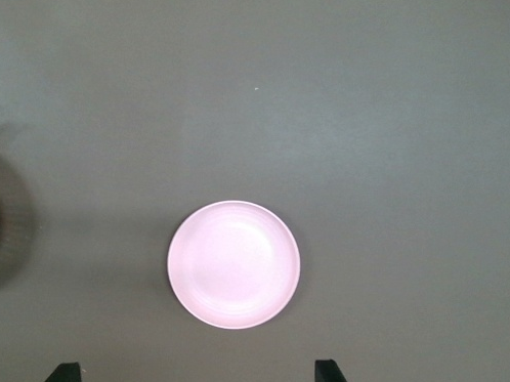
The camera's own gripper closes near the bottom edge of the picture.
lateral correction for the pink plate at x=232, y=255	Right.
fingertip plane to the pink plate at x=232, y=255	44 centimeters.
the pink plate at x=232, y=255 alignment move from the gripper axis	Right: 3 centimeters; down: 4 centimeters.
